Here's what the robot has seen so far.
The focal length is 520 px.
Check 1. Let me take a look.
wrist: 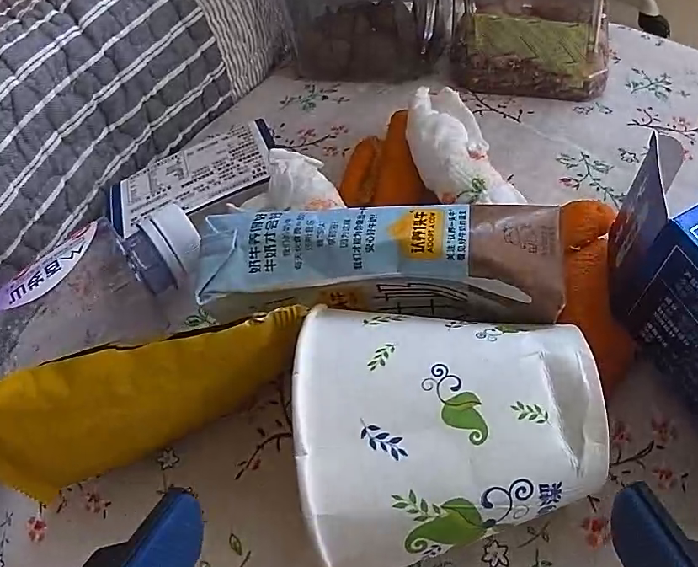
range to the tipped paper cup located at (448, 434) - 122mm.
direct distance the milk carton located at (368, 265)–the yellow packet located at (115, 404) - 86mm.
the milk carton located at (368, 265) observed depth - 151mm.
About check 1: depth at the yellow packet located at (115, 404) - 141mm.
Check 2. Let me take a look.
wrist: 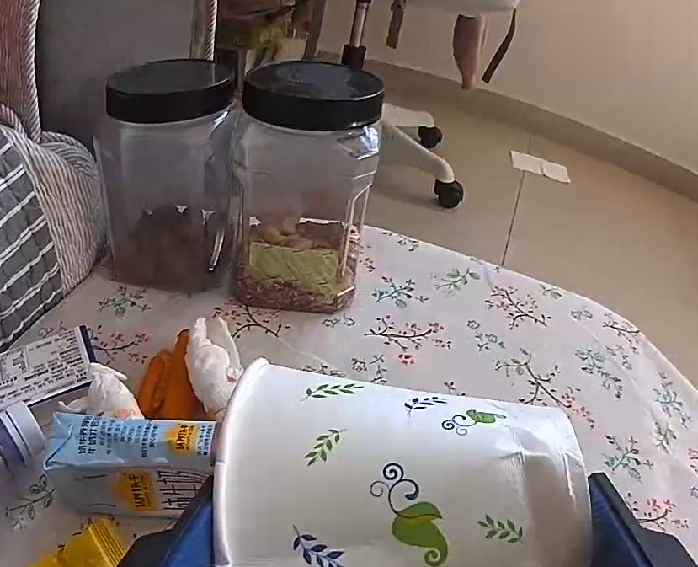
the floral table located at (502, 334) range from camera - 389mm.
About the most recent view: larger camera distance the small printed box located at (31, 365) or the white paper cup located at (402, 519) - The small printed box.
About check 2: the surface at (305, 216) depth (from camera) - 352mm.
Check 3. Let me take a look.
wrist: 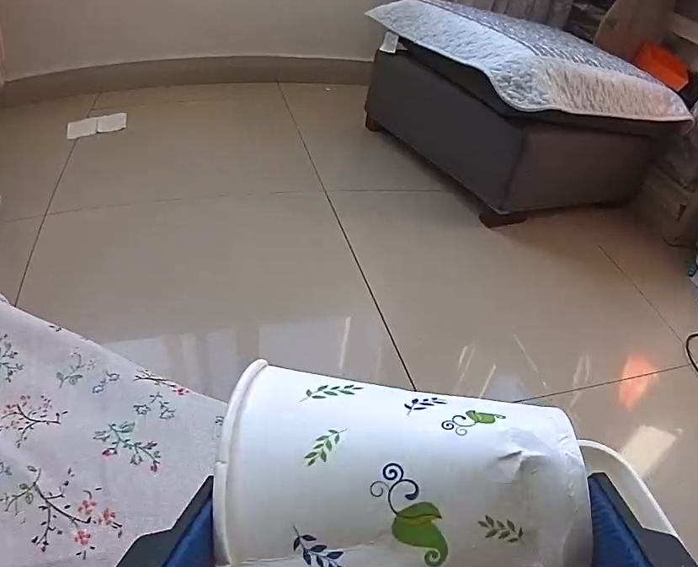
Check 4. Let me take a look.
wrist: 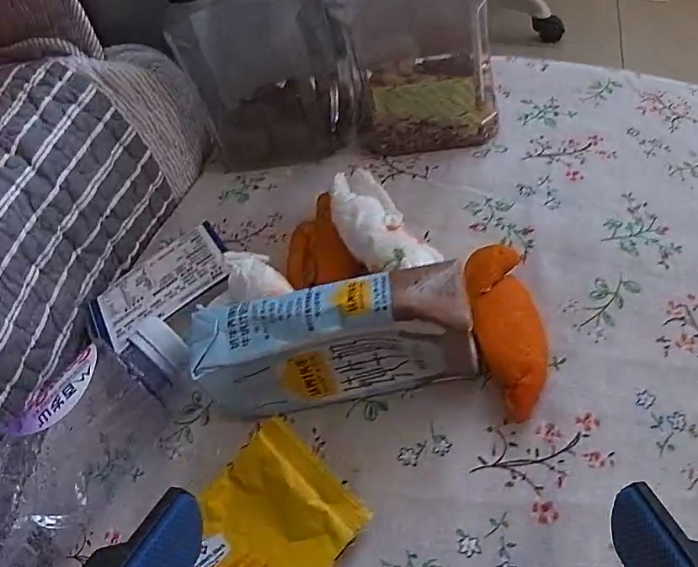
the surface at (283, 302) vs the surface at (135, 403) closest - The surface at (283, 302).
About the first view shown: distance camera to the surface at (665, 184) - 133mm.
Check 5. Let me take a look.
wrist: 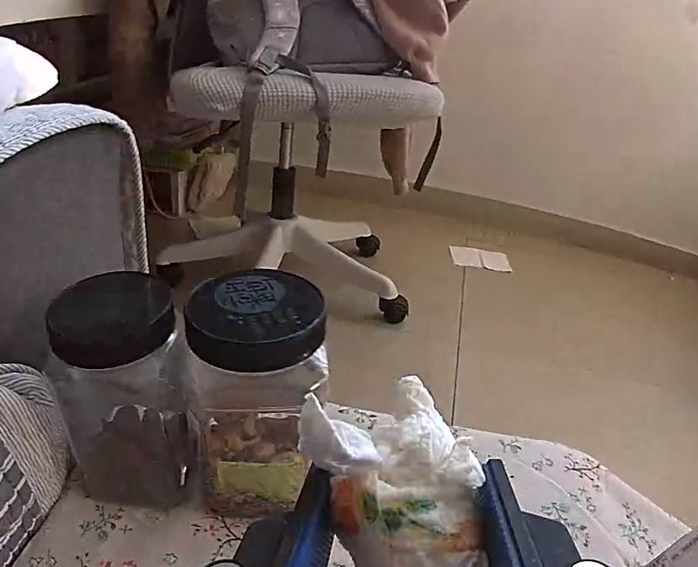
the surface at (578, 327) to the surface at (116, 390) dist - 1128mm.
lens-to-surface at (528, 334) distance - 1127mm.
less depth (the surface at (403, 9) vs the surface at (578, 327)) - The surface at (403, 9).
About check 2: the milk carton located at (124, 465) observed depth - 215mm.
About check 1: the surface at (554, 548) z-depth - 139mm.
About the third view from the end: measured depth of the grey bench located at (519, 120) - 921mm.
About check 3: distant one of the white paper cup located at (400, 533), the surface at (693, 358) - The surface at (693, 358).
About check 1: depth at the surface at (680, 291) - 128mm.
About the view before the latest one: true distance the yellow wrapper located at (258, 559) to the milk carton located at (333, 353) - 93mm.
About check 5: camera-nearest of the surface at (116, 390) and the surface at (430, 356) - The surface at (116, 390).
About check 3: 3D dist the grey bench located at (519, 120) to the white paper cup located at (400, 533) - 955mm.
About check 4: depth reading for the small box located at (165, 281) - 286mm.
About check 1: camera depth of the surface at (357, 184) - 232mm.
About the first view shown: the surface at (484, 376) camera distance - 127mm.
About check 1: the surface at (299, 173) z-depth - 213mm.
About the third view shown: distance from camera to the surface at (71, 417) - 303mm.
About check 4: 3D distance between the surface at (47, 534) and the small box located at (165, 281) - 157mm.
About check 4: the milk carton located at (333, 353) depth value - 217mm.
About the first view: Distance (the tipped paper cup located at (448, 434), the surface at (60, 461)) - 132mm.
